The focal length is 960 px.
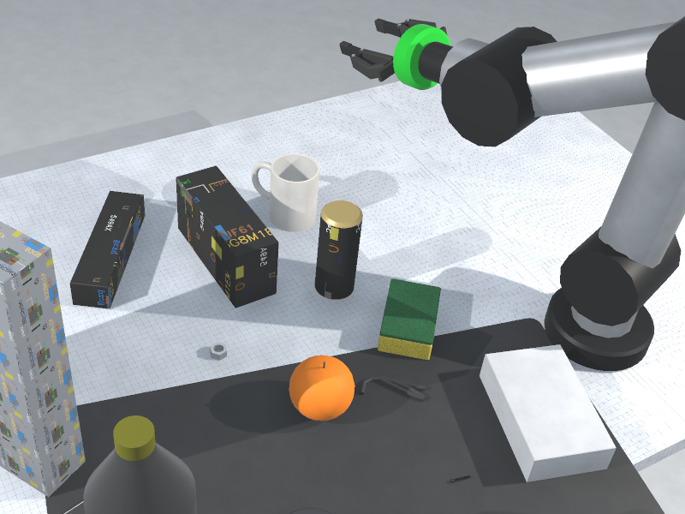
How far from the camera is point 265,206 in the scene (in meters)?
1.414

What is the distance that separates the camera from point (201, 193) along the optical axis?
4.188 ft

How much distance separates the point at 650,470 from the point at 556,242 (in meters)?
0.778

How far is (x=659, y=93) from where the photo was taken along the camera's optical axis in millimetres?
980

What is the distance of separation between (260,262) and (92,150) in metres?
1.519

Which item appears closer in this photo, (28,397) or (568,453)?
(28,397)

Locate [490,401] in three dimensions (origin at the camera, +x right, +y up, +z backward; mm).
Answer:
(180, -176, -1170)

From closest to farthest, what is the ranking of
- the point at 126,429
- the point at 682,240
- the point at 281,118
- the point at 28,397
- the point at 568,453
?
the point at 126,429
the point at 28,397
the point at 568,453
the point at 682,240
the point at 281,118

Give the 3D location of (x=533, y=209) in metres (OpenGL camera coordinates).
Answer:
(0.290, 0.072, -1.460)

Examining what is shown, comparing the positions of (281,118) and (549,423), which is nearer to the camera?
(549,423)

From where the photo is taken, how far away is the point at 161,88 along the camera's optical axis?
2850mm

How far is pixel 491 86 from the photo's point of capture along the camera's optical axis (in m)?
1.053

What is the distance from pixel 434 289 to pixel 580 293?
189 mm

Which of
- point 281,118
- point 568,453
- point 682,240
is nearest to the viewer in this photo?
point 568,453

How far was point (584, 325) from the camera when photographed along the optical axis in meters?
1.223

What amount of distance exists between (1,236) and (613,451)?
0.694 meters

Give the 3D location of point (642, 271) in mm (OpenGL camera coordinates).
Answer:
(353, -17, -1130)

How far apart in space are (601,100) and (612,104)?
1.4 cm

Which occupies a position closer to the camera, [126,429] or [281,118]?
[126,429]

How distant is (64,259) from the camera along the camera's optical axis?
129.4 centimetres

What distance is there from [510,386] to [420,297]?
17.8cm

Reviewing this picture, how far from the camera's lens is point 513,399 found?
1.120m

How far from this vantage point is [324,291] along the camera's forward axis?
1.268 meters
